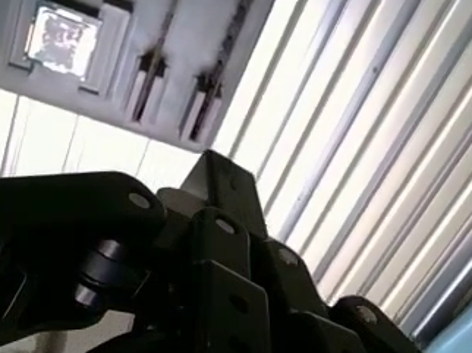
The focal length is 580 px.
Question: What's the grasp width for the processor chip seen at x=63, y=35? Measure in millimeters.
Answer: 37

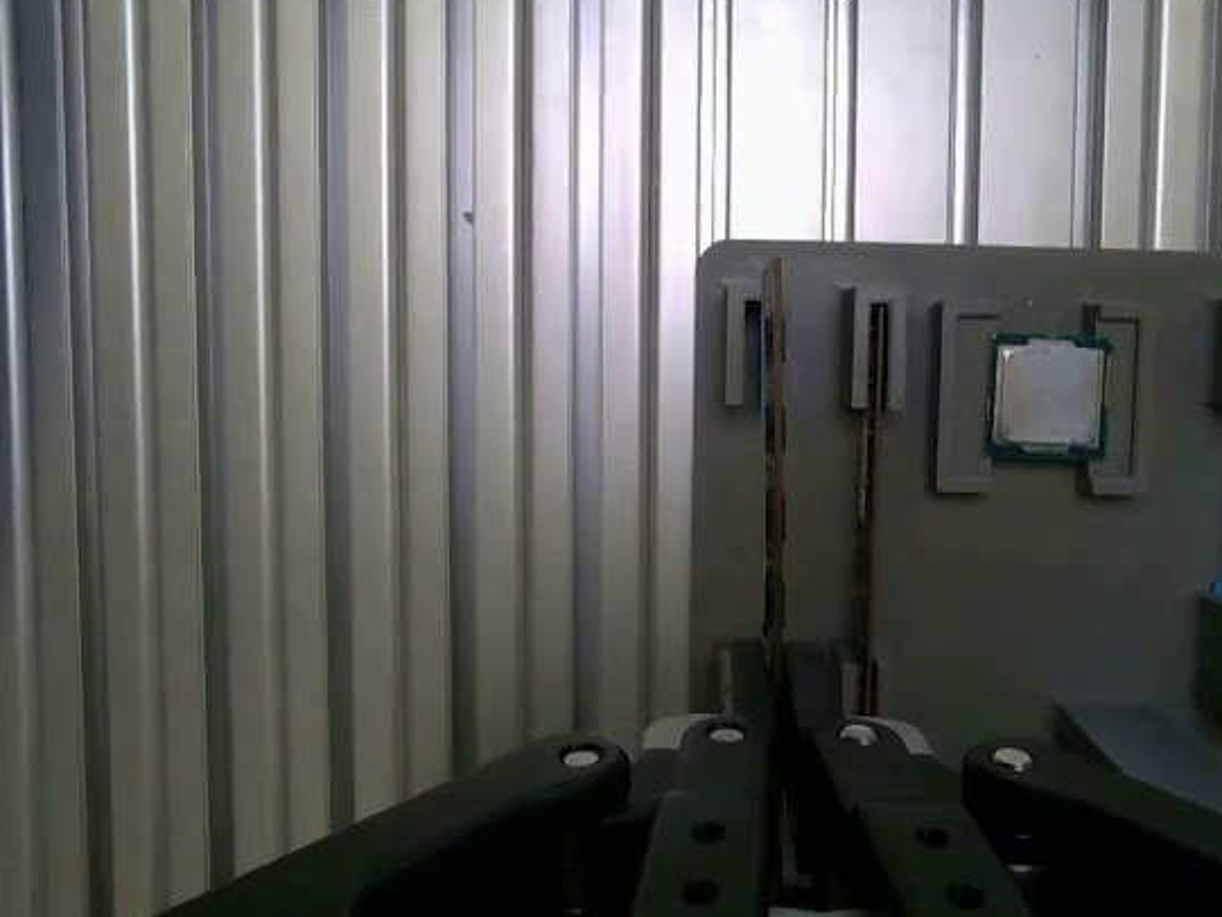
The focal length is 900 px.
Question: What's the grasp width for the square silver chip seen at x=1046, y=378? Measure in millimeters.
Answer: 33

